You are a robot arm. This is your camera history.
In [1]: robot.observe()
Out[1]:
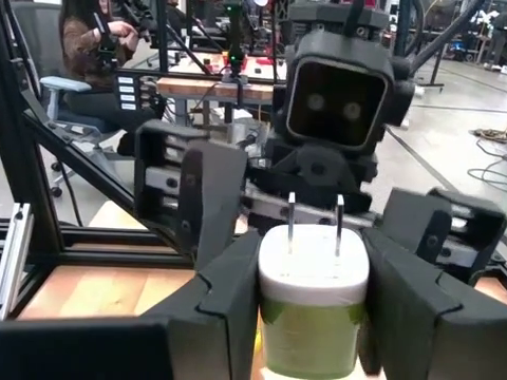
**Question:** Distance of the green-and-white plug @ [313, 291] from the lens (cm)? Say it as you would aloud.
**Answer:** Eight centimetres.

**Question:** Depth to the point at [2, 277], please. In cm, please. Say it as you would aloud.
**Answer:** Forty-six centimetres.

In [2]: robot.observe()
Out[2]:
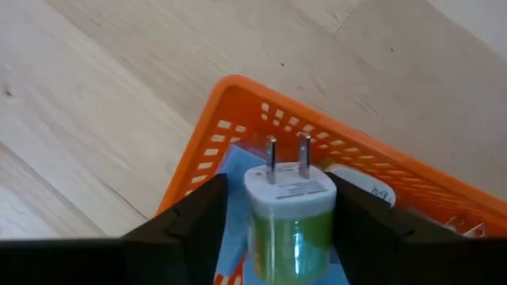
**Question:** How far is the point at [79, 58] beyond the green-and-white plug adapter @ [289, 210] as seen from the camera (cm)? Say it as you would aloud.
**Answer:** Nine centimetres.

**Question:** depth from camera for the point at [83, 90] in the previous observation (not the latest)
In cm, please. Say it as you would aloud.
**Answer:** One hundred ninety-two centimetres.

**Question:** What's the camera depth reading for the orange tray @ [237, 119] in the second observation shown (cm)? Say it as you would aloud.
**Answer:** Twelve centimetres.

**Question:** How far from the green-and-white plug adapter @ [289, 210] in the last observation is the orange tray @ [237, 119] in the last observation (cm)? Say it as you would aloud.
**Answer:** Five centimetres.

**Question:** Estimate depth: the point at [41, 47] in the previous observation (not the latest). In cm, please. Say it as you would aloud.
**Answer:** Two hundred five centimetres.

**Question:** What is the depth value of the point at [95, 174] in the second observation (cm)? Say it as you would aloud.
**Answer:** Seventeen centimetres.

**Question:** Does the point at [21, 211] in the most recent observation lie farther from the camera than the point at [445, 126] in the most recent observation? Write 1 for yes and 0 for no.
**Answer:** 1

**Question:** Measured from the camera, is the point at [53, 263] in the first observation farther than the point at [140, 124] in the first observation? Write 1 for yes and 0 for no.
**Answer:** 0

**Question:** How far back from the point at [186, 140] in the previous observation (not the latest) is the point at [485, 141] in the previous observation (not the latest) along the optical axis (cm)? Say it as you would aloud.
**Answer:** Three hundred forty-five centimetres.

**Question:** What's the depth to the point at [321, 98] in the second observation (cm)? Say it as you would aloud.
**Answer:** Fifteen centimetres.

